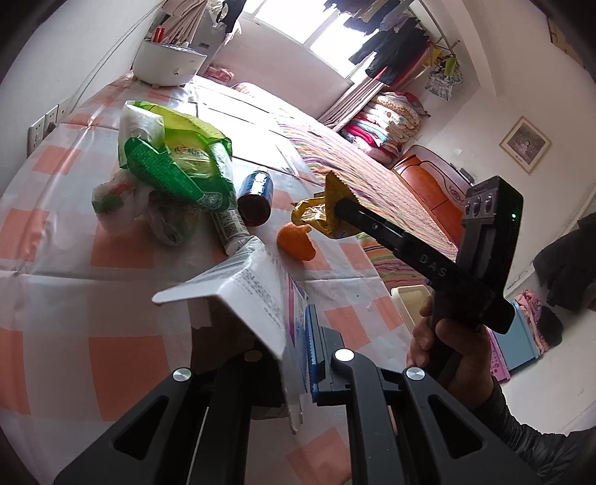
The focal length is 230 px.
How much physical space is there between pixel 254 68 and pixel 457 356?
282.5 centimetres

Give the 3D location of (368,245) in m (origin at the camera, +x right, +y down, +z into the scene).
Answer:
(0.155, -0.017, 0.489)

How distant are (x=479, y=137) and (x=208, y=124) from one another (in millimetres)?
2895

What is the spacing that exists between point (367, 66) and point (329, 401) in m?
3.06

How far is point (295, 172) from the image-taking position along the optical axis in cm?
47.9

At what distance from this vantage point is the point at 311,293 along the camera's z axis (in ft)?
0.84

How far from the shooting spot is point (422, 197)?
2171 mm

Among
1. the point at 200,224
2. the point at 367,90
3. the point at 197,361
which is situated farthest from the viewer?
the point at 367,90

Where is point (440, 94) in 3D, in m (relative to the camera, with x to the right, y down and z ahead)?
(1.763, -1.959, 1.888)

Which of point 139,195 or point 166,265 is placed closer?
point 139,195

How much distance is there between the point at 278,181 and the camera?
39.6 centimetres

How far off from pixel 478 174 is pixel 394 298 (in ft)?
8.10

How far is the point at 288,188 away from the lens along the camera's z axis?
404 mm

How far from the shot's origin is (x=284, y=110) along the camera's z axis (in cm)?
101.8

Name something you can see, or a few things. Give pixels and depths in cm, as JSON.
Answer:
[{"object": "green plastic bag", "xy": [175, 164], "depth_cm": 13.6}, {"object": "white medicine box", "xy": [256, 298], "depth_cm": 7.4}, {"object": "slim white bottle", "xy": [230, 231], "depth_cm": 20.9}, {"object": "checked desk", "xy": [123, 358], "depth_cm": 10.2}, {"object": "orange peel", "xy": [295, 243], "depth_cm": 26.3}]

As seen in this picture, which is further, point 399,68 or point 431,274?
point 399,68

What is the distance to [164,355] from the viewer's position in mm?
123

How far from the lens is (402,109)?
2128mm
